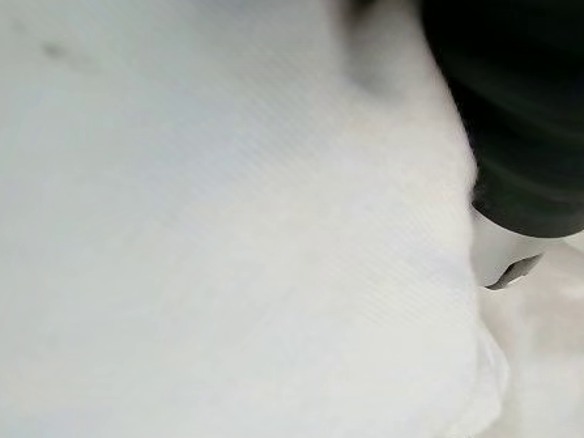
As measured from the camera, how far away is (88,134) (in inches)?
2.01

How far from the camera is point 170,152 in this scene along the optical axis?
0.053 meters

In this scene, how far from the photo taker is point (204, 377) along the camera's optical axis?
6.2 cm

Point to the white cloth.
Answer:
(162, 235)

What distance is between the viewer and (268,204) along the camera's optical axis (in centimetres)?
6.0

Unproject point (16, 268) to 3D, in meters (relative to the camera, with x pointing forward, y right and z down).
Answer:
(0.050, -0.032, 0.006)

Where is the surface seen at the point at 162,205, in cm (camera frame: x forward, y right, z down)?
(5.5, -1.7, -0.2)

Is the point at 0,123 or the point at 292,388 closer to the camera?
the point at 0,123

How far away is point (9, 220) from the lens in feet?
0.164

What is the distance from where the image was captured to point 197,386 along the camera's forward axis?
0.062 m

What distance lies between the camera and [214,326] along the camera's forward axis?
0.061 metres

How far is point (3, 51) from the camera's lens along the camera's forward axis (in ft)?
0.155

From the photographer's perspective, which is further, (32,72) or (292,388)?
(292,388)

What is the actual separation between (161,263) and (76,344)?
1.4 cm

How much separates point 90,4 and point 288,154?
3.0cm

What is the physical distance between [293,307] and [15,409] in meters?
0.038
